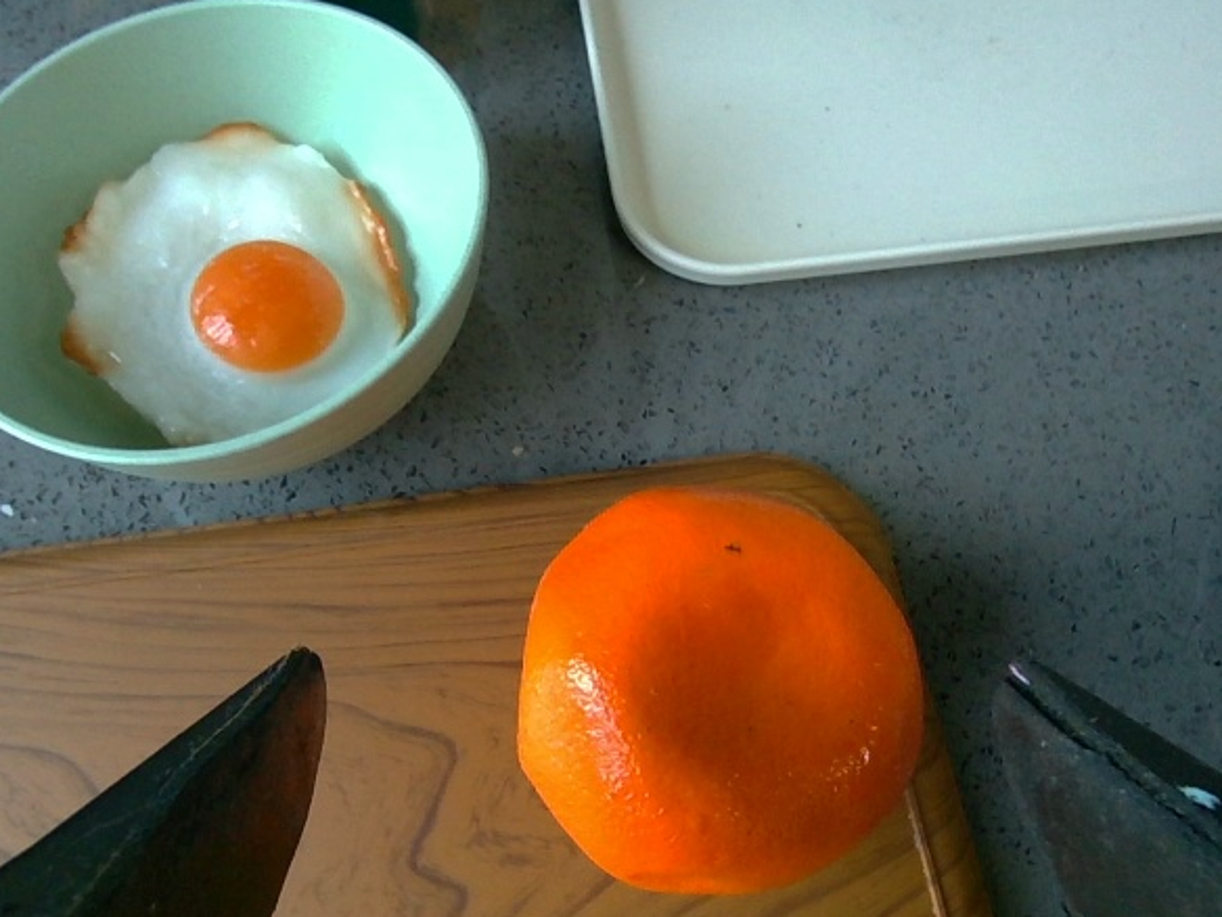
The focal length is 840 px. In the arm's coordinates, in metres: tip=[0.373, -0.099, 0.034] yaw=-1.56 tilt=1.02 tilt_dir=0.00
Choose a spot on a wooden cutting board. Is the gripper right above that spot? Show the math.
Wooden cutting board: at (61, 660)
Where the gripper would land: (629, 735)
Offset right in the image ~ -0.128 m
Offset up in the image ~ 0.029 m
Image right, in the arm's axes = (cos(yaw), sin(yaw)) = (cos(-1.56), sin(-1.56)) = (0.011, -1.000)
Image up, in the arm's axes = (-sin(yaw), cos(yaw)) = (1.000, 0.011)
Move = offset right * image right + offset up * image up = -0.128 * (0.011, -1.000) + 0.029 * (1.000, 0.011) = (0.028, 0.128) m
Target = tip + move = (0.373, -0.099) + (0.028, 0.128) = (0.401, 0.029) m
Length of the move = sqrt(0.028**2 + 0.128**2) = 0.131 m
Lined up (within 0.02 m)? 0.131 >= 0.02, so no
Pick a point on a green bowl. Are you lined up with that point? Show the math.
Green bowl: at (312, 72)
Where the gripper would land: (629, 735)
Offset right in the image ~ -0.081 m
Offset up in the image ~ 0.181 m
Image right, in the arm's axes = (cos(yaw), sin(yaw)) = (cos(-1.56), sin(-1.56)) = (0.011, -1.000)
Image up, in the arm's axes = (-sin(yaw), cos(yaw)) = (1.000, 0.011)
Move = offset right * image right + offset up * image up = -0.081 * (0.011, -1.000) + 0.181 * (1.000, 0.011) = (0.180, 0.083) m
Target = tip + move = (0.373, -0.099) + (0.180, 0.083) = (0.553, -0.016) m
Length of the move = sqrt(0.180**2 + 0.083**2) = 0.198 m
Lined up (within 0.02 m)? 0.198 >= 0.02, so no
